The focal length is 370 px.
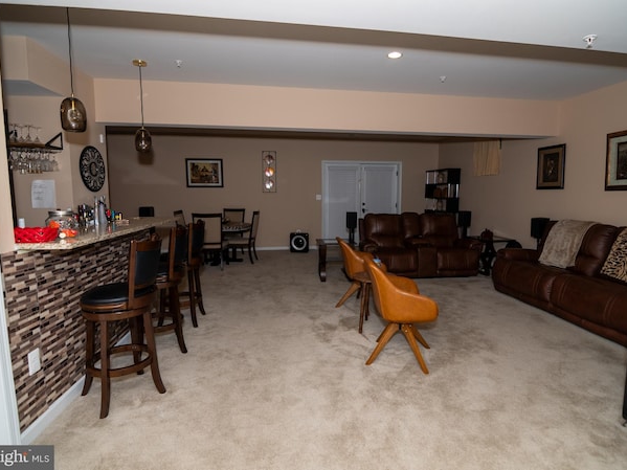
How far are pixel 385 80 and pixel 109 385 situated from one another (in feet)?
12.8

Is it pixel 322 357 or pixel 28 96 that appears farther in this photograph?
pixel 28 96

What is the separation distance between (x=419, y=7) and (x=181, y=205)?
6901mm

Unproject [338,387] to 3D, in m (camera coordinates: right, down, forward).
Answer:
(0.17, 1.06, 2.58)

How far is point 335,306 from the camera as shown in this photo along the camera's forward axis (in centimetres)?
437

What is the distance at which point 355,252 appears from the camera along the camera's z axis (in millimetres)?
3860

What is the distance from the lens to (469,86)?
4.49 meters

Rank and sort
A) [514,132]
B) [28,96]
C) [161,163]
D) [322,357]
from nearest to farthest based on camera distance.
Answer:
1. [322,357]
2. [28,96]
3. [514,132]
4. [161,163]

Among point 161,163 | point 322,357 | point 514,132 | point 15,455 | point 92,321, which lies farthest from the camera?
point 161,163

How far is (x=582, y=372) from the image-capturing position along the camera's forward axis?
9.16 ft

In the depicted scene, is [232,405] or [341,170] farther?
[341,170]

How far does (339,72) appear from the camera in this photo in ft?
13.0

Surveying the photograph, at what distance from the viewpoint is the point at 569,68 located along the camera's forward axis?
3840mm

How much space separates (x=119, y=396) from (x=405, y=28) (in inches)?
119

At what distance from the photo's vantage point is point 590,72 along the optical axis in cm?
398

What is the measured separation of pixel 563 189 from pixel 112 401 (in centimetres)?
577

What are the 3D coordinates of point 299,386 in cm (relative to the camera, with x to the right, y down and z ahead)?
(-10, 106, 261)

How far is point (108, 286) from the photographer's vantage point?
2506 mm

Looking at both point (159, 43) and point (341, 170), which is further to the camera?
point (341, 170)

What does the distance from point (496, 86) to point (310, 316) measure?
3517mm

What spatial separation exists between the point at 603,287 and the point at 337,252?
3.54 metres

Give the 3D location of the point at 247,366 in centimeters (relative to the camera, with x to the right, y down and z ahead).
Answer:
(-51, 103, 290)

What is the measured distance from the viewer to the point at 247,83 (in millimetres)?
4362
